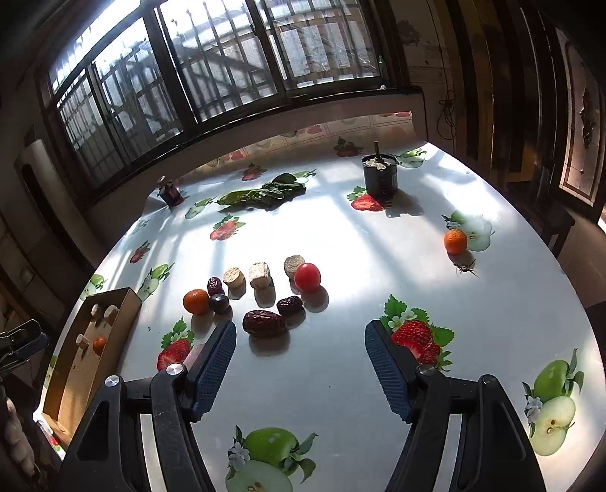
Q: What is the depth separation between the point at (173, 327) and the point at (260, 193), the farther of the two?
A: 15.5 cm
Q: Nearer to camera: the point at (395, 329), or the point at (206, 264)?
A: The point at (395, 329)
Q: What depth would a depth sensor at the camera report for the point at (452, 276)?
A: 21.8 cm
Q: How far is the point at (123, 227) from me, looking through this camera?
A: 151.3 cm
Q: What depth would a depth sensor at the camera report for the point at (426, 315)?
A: 19.8 cm
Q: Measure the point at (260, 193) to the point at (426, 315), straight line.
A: 35.6 cm
